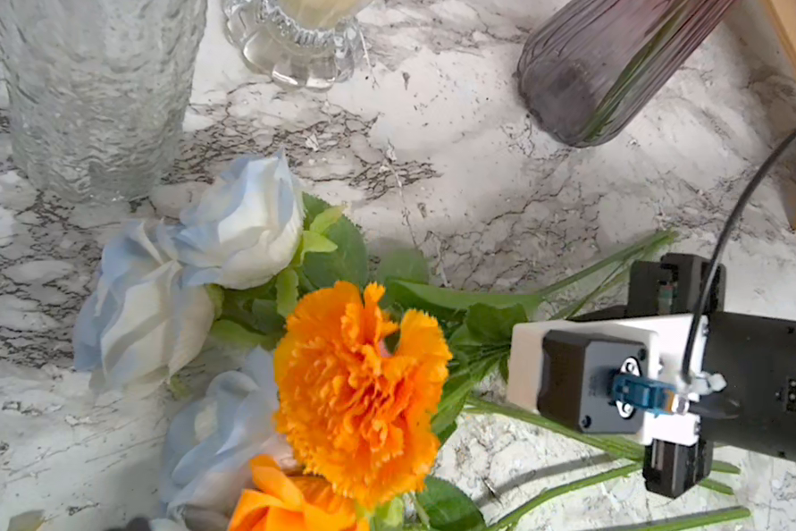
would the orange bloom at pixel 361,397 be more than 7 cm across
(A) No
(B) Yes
(A)
